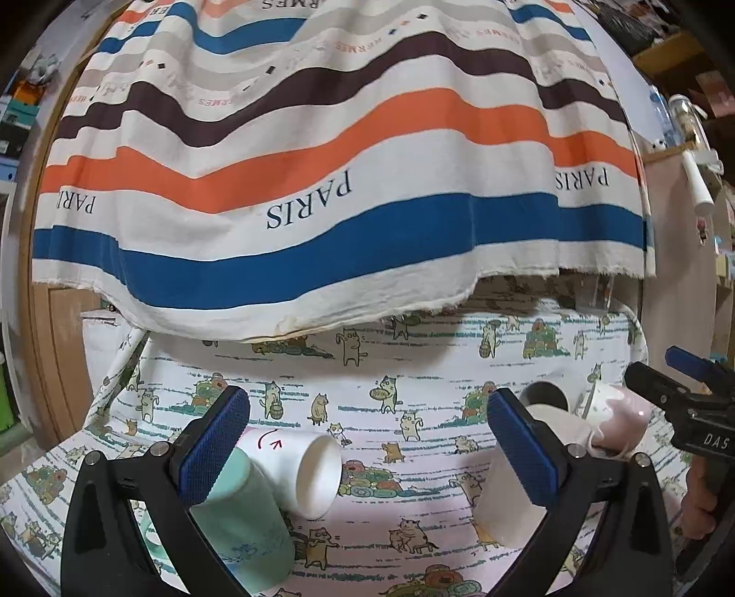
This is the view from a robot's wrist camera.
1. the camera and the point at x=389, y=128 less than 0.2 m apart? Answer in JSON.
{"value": false}
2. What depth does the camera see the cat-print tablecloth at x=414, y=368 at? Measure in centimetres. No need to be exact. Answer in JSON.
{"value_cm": 38}
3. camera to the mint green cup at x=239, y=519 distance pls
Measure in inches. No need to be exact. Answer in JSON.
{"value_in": 4}
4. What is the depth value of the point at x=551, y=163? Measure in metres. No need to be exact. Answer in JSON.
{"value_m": 0.30}
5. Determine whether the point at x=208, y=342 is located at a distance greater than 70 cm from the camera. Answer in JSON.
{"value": false}
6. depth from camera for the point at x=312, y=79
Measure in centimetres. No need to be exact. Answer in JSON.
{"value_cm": 29}
